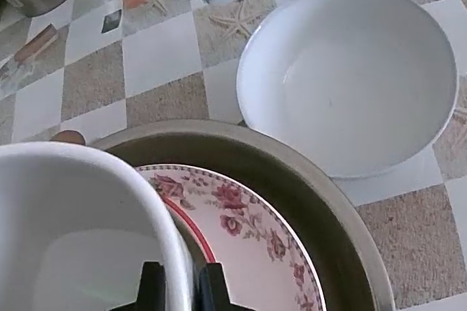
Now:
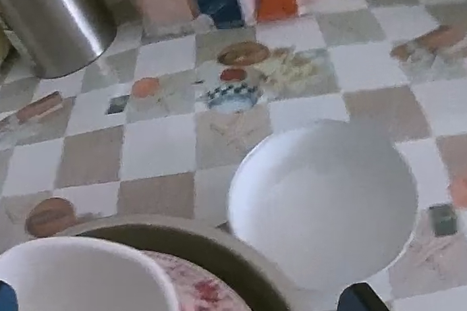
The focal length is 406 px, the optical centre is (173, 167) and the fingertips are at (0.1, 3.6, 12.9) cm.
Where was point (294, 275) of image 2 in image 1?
[326, 164]
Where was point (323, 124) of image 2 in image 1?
out of view
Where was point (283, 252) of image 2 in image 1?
[309, 140]
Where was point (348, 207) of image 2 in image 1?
[377, 79]
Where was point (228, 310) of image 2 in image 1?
[257, 215]
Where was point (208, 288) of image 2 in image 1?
[230, 193]
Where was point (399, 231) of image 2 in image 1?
[439, 100]
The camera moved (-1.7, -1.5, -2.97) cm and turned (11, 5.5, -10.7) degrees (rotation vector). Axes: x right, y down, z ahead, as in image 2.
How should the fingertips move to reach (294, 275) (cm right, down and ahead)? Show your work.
Same point in image 1: (326, 164)
Lens distortion: small
Corrected for the turn = (326, 164) rotated by (-11, -5.5, 10.7) degrees = (277, 266)
Disparity in x = 277 - 294 = -17 px
Pixels from centre = 277 - 173 = 104 px
Depth = (focal length · move right - pixels from centre · move ahead) / disparity = (406 · (-1.7) - 104 · (-2.97)) / (-17) = (-690.2 - (-308.88)) / (-17) = -381.32 / (-17) = 22.4 cm
Right of the camera ≈ 7.0 cm
Down from the camera ≈ 6.3 cm
Offset = (right, down, depth) - fingertips = (7.0, 6.3, 22.4) - (0.1, 3.6, 12.9) = (6.9, 2.7, 9.5) cm
Is that point where the fingertips would close? no
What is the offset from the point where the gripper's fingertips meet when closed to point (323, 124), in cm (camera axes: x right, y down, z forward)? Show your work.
Same point in image 1: out of view, so can't triangulate
Depth by eye ≈ 25.6 cm
Right of the camera ≈ 10.0 cm
Down from the camera ≈ -2.9 cm
Offset = (right, down, depth) - fingertips = (10.0, -2.9, 25.6) - (0.1, 3.6, 12.9) = (9.9, -6.5, 12.7) cm
Is that point where the fingertips would close? no
